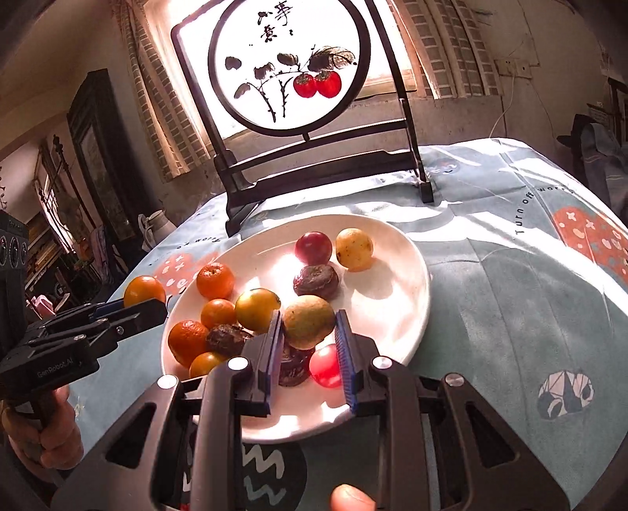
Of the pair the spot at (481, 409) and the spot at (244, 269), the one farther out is the spot at (244, 269).
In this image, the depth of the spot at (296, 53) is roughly 27 cm.
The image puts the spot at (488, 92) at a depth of 50 cm.
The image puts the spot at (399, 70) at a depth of 26 cm.
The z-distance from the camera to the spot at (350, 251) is 22 cm.
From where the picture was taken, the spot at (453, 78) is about 51 cm away.
